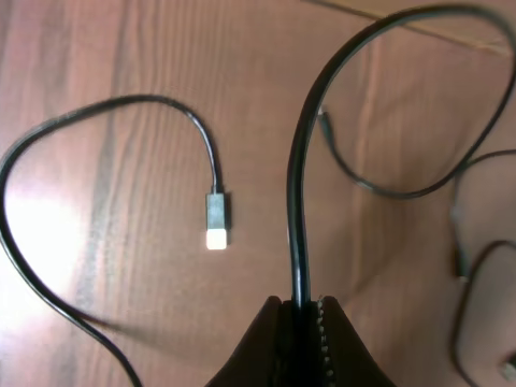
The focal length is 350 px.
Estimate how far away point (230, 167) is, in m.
0.267
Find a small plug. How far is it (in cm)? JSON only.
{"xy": [217, 225], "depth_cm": 26.1}
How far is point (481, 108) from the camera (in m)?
0.342
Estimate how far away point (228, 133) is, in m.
0.267
